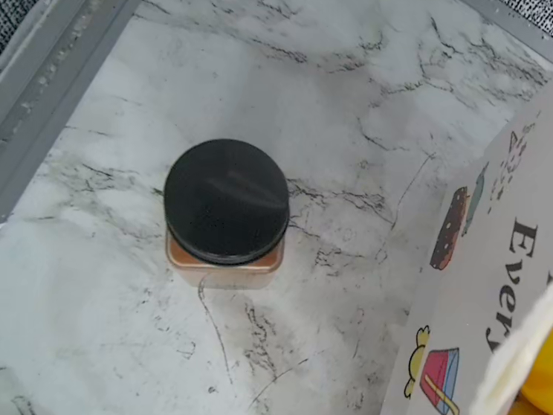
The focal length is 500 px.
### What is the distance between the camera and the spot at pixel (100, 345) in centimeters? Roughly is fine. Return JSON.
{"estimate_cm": 28}

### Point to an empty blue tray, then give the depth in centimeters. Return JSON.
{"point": null, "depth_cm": null}

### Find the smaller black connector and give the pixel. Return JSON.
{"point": null}

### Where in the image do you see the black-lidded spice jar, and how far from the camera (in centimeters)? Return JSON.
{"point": [225, 208], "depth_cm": 20}

